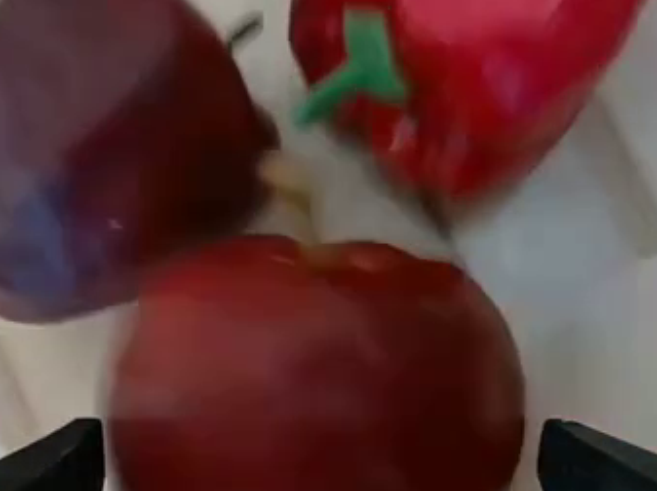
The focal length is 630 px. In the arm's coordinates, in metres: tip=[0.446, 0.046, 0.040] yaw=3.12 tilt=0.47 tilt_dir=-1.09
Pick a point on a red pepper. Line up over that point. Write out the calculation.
Red pepper: pixel (451, 65)
Spot straight below the gripper: (327, 446)
Offset right in the image ≈ 0.022 m
Offset up in the image ≈ 0.061 m
Image right, in the arm's axes = (cos(yaw), sin(yaw)) = (cos(3.12), sin(3.12)) = (-1.000, 0.022)
Image up, in the arm's axes = (-sin(yaw), cos(yaw)) = (-0.022, -1.000)
Move = offset right × image right + offset up × image up = 0.022 × (-1.000, 0.022) + 0.061 × (-0.022, -1.000) = (-0.023, -0.061) m
Goal = tip + move = (0.446, 0.046) + (-0.023, -0.061) = (0.423, -0.015) m
Distance to move = √((-0.023)² + (-0.061)²) = 0.065 m
Lined up already (within 0.02 m)? 0.065 ≥ 0.02, so no
